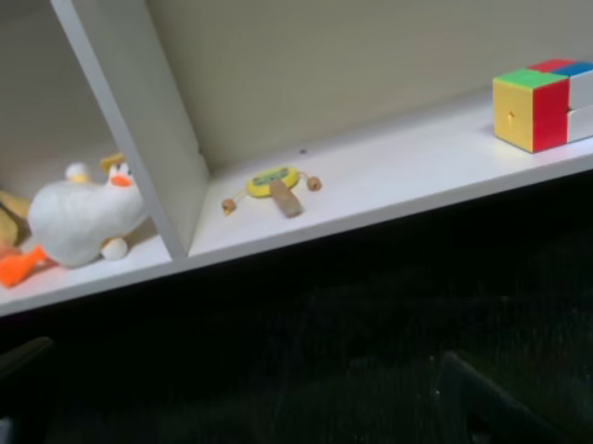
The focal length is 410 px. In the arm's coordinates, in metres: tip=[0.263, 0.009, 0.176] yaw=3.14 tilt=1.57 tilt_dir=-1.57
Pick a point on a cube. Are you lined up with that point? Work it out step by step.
Cube: at (546, 105)
Spot straight below the gripper: below the image
Gap right in the image ~ 0.196 m
Gap up in the image ~ 0.218 m
Image right, in the arm's axes = (cos(yaw), sin(yaw)) = (cos(3.14), sin(3.14)) = (-1.000, 0.002)
Image up, in the arm's axes = (-sin(yaw), cos(yaw)) = (-0.002, -1.000)
Move = gap right * image right + gap up * image up = 0.196 * (-1.000, 0.002) + 0.218 * (-0.002, -1.000) = (-0.196, -0.218) m
Goal = tip + move = (0.263, 0.009) + (-0.196, -0.218) = (0.067, -0.209) m
Distance to move = sqrt((-0.196)**2 + (-0.218)**2) = 0.293 m
Lined up (within 0.02 m)? 0.293 >= 0.02, so no
